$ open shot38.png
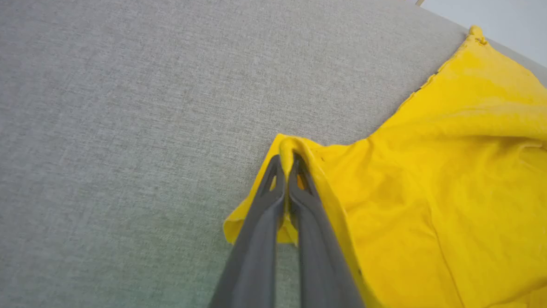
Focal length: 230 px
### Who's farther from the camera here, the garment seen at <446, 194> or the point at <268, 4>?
the point at <268, 4>

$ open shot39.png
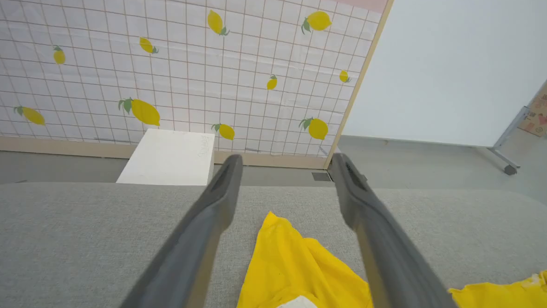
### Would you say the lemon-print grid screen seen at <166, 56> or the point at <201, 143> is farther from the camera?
the point at <201, 143>

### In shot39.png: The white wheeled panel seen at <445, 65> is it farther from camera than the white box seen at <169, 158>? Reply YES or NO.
YES

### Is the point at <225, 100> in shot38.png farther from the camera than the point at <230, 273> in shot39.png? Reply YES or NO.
NO

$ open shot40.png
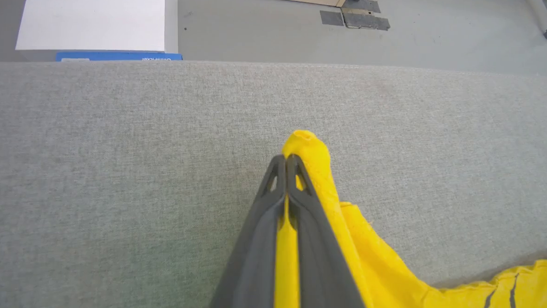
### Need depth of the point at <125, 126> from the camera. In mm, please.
about 140 millimeters

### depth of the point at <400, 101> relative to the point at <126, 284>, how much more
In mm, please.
about 82 millimeters

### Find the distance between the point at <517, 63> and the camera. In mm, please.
about 884 millimeters

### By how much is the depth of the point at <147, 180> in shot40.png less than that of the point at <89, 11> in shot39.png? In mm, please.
398 millimeters

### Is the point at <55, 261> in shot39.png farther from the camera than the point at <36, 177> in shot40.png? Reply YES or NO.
YES

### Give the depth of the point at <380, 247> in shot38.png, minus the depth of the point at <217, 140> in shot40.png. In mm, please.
-22 millimeters

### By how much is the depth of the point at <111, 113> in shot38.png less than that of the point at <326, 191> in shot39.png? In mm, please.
253 millimeters

